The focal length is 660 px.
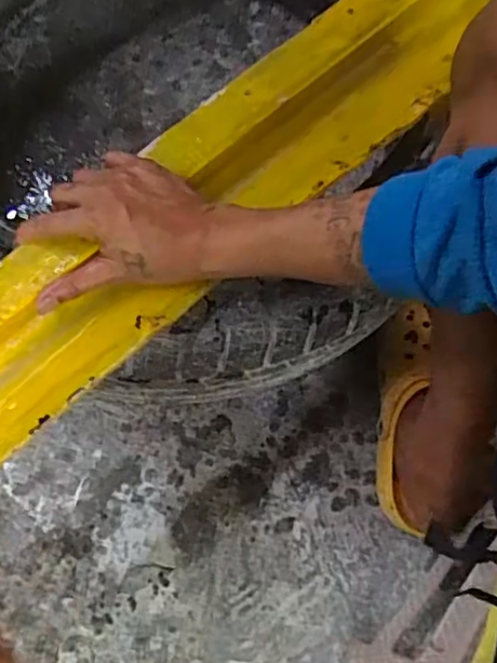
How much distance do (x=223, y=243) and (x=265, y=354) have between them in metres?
0.124

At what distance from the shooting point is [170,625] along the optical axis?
691mm

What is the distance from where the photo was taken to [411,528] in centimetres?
68.8

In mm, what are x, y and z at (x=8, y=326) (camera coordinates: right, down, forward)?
(-177, -3, 467)

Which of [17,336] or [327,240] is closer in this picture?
[327,240]

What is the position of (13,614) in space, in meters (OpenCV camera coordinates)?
(-0.246, 0.296, 0.673)

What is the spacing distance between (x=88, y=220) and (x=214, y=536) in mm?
405

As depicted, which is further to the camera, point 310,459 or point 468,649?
point 310,459

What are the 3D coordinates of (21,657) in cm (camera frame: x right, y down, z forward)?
(-23.3, 33.4, 66.2)

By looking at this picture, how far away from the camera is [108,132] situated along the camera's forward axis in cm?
82.2

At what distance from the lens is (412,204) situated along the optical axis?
0.394 meters

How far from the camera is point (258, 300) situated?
0.521m

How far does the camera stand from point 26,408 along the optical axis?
0.467 meters

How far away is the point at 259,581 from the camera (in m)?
0.710

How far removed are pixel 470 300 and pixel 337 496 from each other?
397 mm

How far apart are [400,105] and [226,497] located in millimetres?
432

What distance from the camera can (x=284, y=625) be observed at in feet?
2.311

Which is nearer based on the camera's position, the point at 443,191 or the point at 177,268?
the point at 443,191

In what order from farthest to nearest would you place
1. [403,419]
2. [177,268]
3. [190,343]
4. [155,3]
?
1. [155,3]
2. [403,419]
3. [190,343]
4. [177,268]

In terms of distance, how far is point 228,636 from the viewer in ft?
2.279

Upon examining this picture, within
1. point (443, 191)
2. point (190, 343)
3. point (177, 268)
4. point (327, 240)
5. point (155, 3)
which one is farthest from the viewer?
point (155, 3)

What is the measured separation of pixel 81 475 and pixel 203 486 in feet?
0.442

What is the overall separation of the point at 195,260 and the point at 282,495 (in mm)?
361
